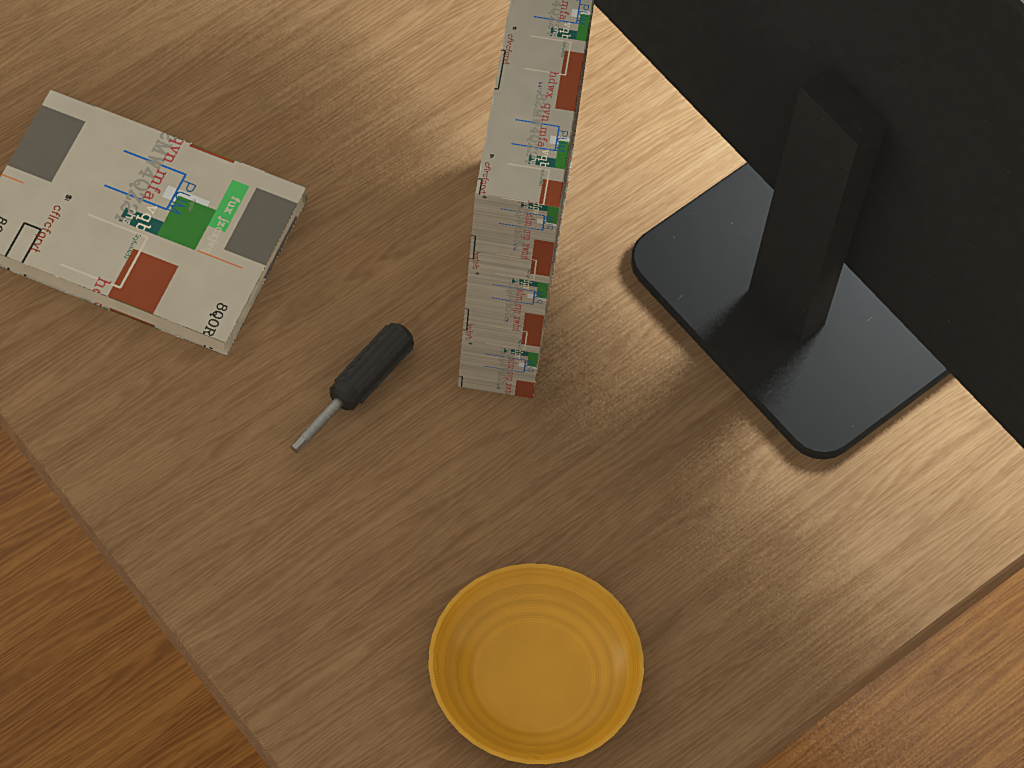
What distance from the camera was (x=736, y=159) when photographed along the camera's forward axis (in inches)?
90.18

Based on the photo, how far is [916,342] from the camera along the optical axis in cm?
221.7

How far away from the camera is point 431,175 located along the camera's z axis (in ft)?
7.45

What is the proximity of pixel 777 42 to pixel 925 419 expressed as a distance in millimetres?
321

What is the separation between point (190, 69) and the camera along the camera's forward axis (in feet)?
7.54

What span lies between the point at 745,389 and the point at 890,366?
0.350 ft

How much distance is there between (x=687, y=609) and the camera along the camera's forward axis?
6.962ft

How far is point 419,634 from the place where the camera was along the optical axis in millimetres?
2102

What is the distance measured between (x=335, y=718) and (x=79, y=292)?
36.9 cm

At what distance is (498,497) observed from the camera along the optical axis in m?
2.15

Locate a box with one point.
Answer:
(522, 193)

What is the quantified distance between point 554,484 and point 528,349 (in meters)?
0.10

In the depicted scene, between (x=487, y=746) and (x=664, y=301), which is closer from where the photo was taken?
(x=487, y=746)

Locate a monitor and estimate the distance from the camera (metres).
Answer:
[857, 186], 2.034 metres

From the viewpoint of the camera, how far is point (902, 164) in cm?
199.6

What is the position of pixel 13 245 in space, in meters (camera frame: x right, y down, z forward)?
(-0.354, -0.098, 2.199)

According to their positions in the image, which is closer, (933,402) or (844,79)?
(844,79)

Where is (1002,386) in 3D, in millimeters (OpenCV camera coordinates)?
(326, 2, 2058)
